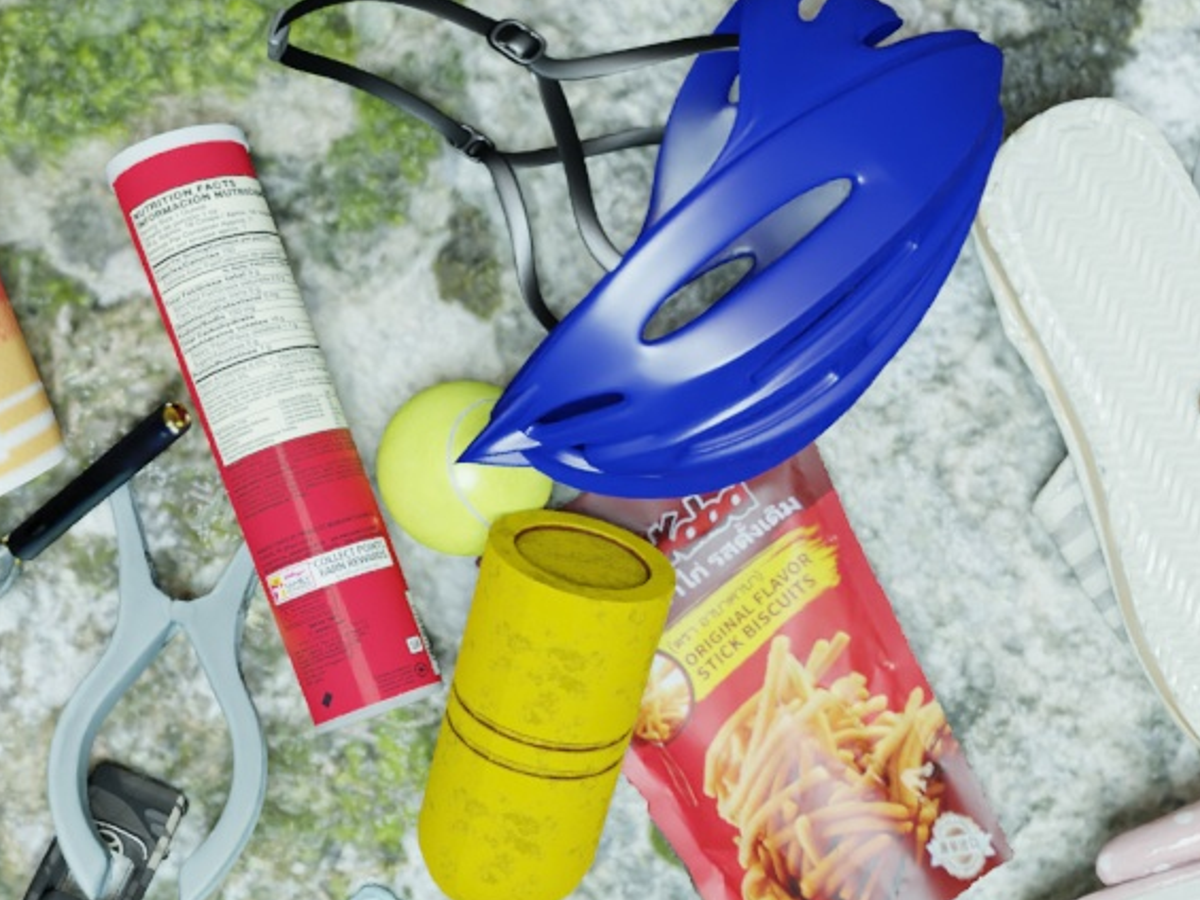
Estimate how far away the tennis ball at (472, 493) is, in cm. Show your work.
Edge pixels: (399, 408), (481, 553)
Actual span across the line of sight ≈ 6.2 cm
Span in pixels = √((481 − 399)² + (553 − 408)²) = 167 px
Focal length ≈ 1950 px
Depth = focal length × actual span / span in pixels = 1950 × 6.2 / 167 = 72.4 cm
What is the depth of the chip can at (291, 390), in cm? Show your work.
Edge pixels: (165, 133), (384, 708)
Actual span across the line of sight ≈ 22.4 cm
Span in pixels = √((384 − 165)² + (708 − 133)²) = 615 px
Depth = focal length × actual span / span in pixels = 1950 × 22.4 / 615 = 71.0 cm
